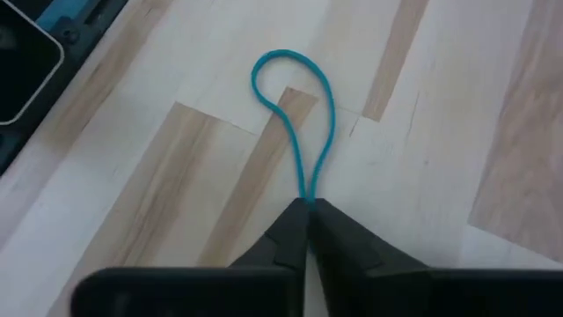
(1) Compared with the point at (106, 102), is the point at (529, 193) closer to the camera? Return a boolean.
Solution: true
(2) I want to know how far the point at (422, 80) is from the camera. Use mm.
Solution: It's roughly 117 mm from the lens.
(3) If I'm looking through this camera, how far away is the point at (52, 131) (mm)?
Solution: The camera is 123 mm from the point at (52, 131).
